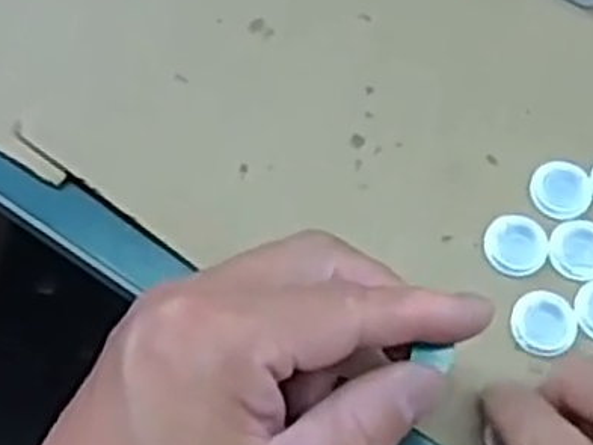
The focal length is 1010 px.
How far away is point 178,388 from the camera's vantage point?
263 mm

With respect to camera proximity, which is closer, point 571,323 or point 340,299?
point 340,299

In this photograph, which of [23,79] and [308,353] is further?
[23,79]

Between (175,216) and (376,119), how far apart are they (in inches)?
3.28

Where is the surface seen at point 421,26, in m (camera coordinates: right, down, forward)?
(0.050, -0.079, 0.402)

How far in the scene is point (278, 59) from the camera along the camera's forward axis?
1.298 feet

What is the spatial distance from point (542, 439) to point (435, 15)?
0.614 ft

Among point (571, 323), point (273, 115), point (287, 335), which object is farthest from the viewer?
point (273, 115)

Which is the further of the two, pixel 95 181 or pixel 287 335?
pixel 95 181

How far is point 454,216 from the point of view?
0.370m

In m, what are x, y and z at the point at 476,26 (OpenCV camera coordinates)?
(0.073, -0.080, 0.403)

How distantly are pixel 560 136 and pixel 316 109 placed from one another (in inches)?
3.73

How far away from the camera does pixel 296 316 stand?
278mm

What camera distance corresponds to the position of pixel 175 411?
0.262 metres

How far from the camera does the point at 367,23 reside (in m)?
0.402

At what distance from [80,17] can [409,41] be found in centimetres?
13.0

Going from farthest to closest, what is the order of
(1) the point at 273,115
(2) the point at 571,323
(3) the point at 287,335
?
(1) the point at 273,115, (2) the point at 571,323, (3) the point at 287,335

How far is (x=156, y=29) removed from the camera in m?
0.401

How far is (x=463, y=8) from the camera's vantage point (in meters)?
0.406

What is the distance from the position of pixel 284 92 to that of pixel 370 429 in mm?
151

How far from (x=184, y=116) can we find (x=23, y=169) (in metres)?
0.061

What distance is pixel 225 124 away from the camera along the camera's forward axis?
386 millimetres

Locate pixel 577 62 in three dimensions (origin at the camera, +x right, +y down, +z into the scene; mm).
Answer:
(112, -64, 393)
